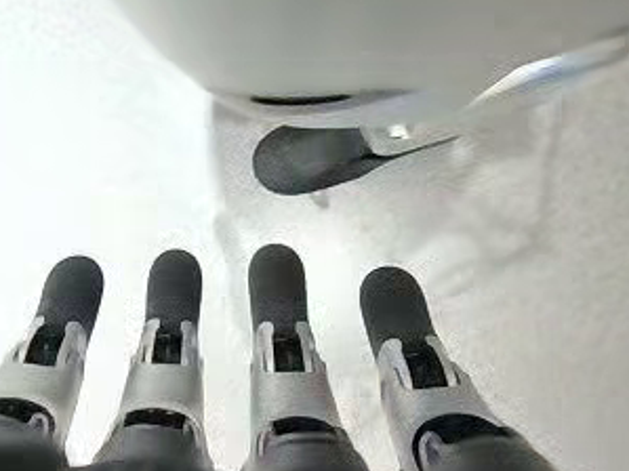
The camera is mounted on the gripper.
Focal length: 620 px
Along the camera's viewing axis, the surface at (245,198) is 22.2 inches out.
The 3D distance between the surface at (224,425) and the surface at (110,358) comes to 4.9 inches.
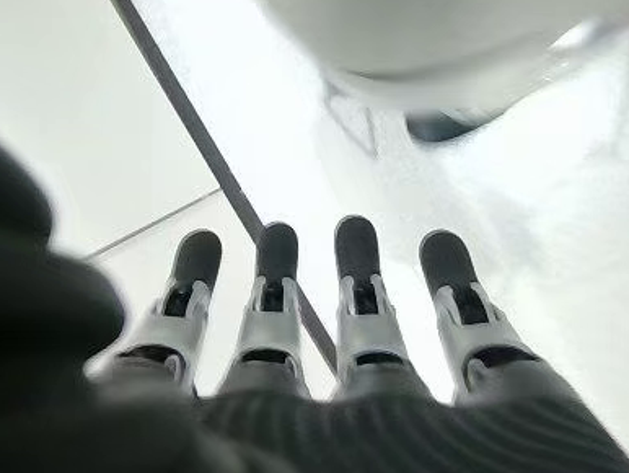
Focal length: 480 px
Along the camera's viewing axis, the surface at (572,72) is 19.3 inches out.
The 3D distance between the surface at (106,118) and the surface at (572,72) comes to 17.2 inches.
